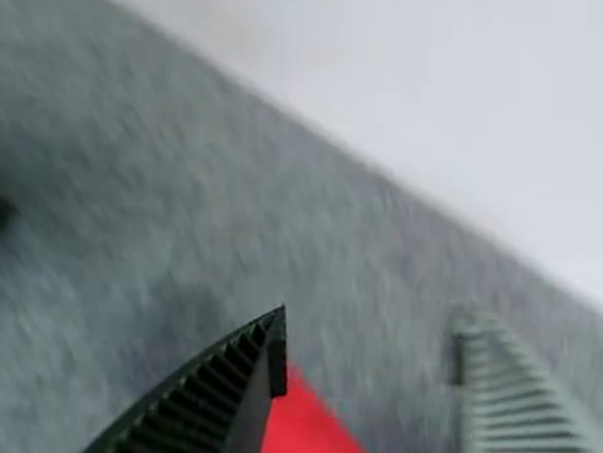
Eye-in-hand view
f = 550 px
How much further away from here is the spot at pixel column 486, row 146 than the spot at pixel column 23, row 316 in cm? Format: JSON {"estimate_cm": 7.9}
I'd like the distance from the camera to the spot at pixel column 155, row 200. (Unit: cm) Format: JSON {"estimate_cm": 30.1}
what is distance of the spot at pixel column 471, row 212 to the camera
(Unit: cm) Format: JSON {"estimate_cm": 36.6}
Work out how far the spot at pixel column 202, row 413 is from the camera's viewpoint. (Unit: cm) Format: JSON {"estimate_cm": 9.6}
